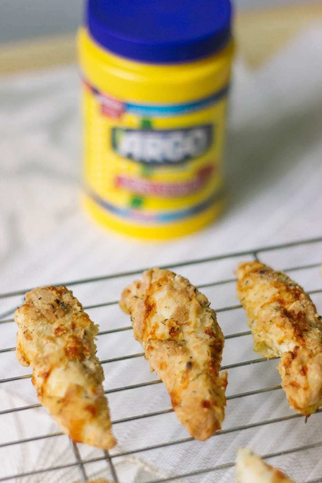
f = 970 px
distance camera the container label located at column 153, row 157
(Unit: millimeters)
Roughly 559 mm from the viewpoint.
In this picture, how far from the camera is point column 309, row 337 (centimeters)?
43.1 cm, roughly.
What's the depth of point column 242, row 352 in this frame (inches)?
19.6 in.
